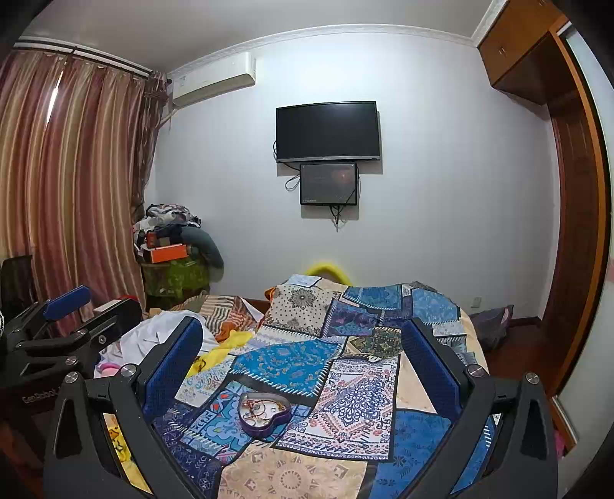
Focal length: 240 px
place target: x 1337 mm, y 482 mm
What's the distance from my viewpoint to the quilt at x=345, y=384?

0.45 m.

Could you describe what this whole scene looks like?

This is a bedroom with a bed covered in a blue and beige patchwork-patterned spread, seen past dark gripper jaws with blue pads. A screen is mounted on the pale far wall, with a smaller dark panel below it and an air conditioner up to the left. Striped curtains hang on the left beside a pile of clothes and other things, and there is brown woodwork on the right.

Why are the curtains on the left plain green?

They aren't plain green; they are striped in reddish and tan tones.

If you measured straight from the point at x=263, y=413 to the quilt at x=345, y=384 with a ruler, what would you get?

0.19 m.

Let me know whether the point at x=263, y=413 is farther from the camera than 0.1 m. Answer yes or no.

Yes.

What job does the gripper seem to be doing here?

Possibly reaching for a small container on the bed

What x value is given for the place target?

The x value for the place target is 1337 mm.

